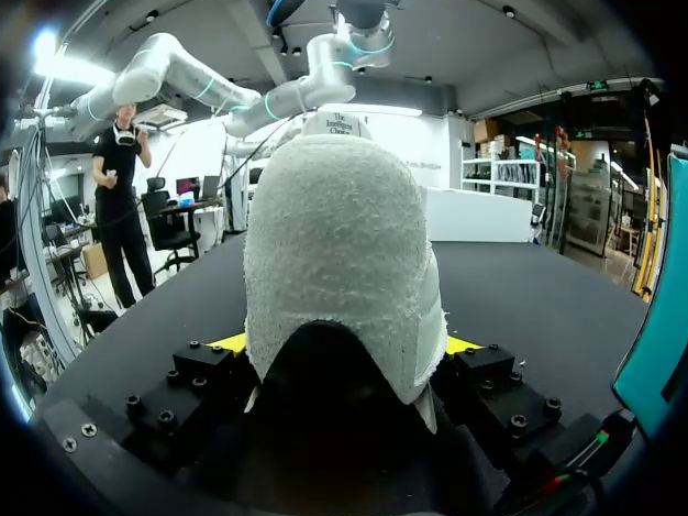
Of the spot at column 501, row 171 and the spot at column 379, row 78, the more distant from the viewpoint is the spot at column 379, row 78.
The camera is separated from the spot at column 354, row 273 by 0.06 meters.
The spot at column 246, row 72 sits 3.00 meters from the camera.
